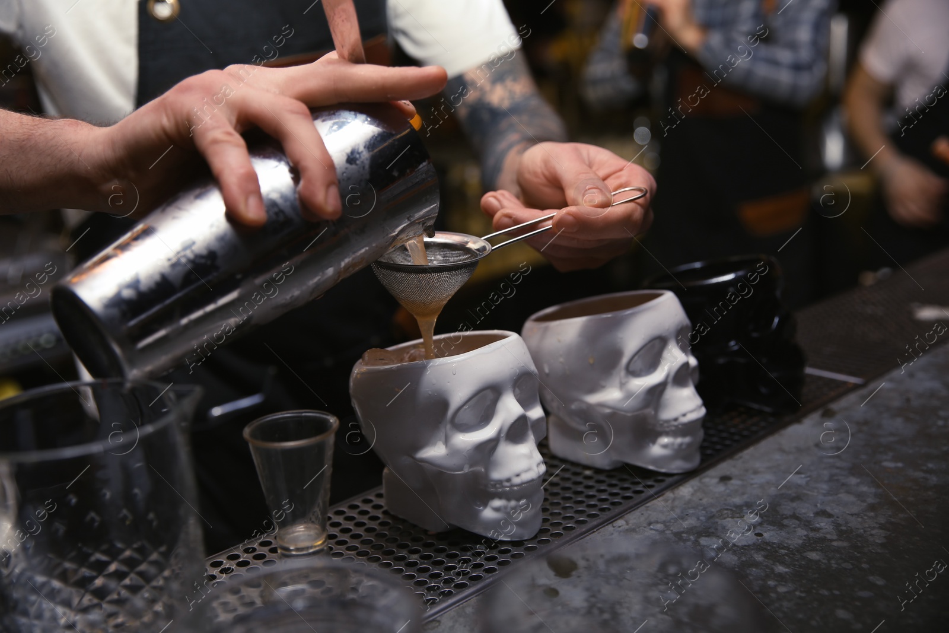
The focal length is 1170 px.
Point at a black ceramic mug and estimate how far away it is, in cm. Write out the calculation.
Position in the image: (738, 332)
Edges: (704, 262), (778, 412)
Span in the image = sqrt((778 - 704)**2 + (412 - 262)**2) = 167 px
Real span ~ 10.9 cm
Depth = focal length * real span / span in the image = 1170 * 10.9 / 167 = 76.4 cm
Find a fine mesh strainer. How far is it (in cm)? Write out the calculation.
Position in the image: (450, 263)
Edges: (385, 288), (643, 187)
Span in the image = sqrt((643 - 385)**2 + (288 - 187)**2) = 277 px
Real span ~ 15.4 cm
Depth = focal length * real span / span in the image = 1170 * 15.4 / 277 = 65.0 cm
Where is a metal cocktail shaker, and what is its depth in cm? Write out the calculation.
Position in the image: (239, 264)
Edges: (71, 343), (427, 153)
Span in the image = sqrt((427 - 71)**2 + (343 - 153)**2) = 404 px
Real span ~ 18.6 cm
Depth = focal length * real span / span in the image = 1170 * 18.6 / 404 = 53.9 cm
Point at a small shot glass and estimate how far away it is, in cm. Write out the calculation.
Position in the image: (295, 474)
Edges: (289, 411), (303, 553)
Span in the image = sqrt((303 - 289)**2 + (553 - 411)**2) = 143 px
Real span ~ 7.4 cm
Depth = focal length * real span / span in the image = 1170 * 7.4 / 143 = 60.5 cm
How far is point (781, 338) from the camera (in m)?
0.763
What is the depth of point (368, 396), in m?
0.629
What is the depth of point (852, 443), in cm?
72.1
